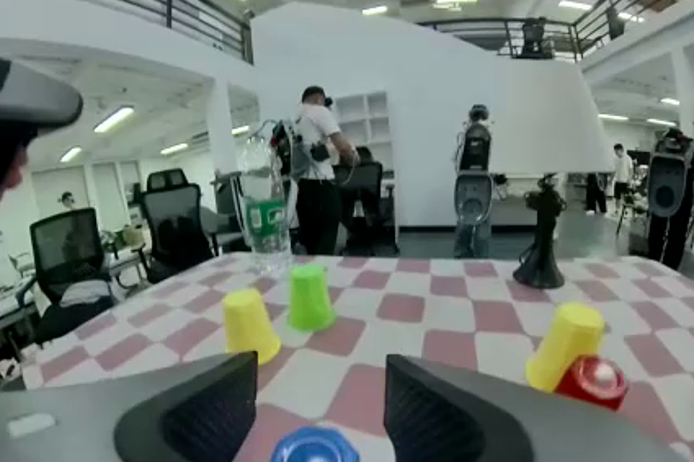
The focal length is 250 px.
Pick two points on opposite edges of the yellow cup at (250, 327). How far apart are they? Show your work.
True size ≈ 5.5 cm
Edges: (225, 330), (272, 325)
Size in pixels = √((272 - 225)² + (330 - 325)²) = 47 px
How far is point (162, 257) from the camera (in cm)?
168.0
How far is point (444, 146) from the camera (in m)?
2.610
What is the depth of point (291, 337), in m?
0.318
